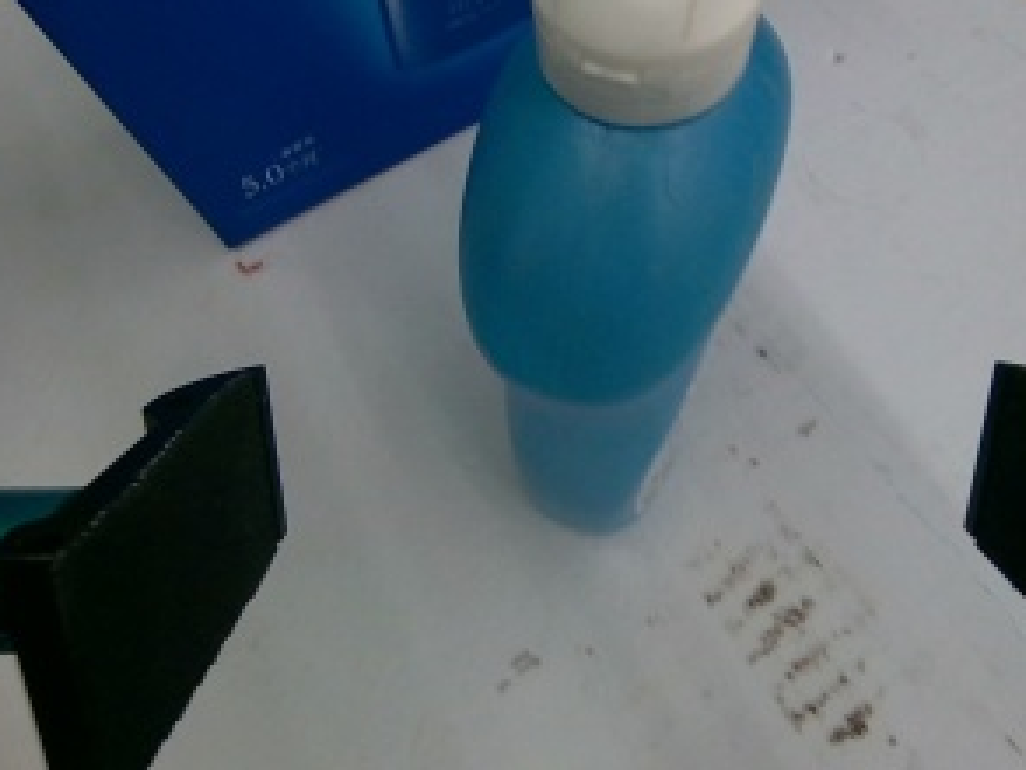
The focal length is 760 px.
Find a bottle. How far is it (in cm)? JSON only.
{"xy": [614, 236], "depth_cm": 11.7}
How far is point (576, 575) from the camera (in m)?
0.255
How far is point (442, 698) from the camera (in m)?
0.243
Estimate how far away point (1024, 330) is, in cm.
27.9
